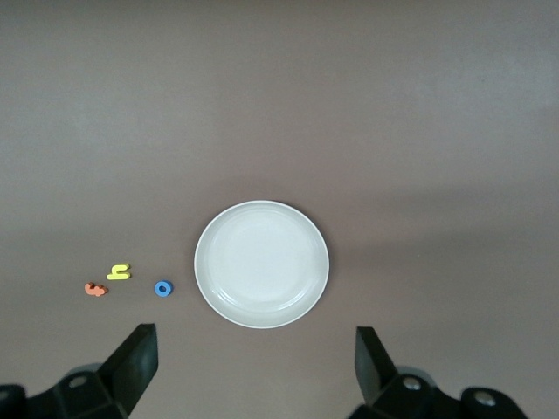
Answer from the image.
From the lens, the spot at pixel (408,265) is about 52.0 centimetres away.
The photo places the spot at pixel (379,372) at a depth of 11.4 centimetres.
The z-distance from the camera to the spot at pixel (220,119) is 48.2 centimetres.
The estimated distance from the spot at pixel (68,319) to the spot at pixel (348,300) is 45.4 centimetres.
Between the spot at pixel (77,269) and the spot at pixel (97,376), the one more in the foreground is the spot at pixel (97,376).
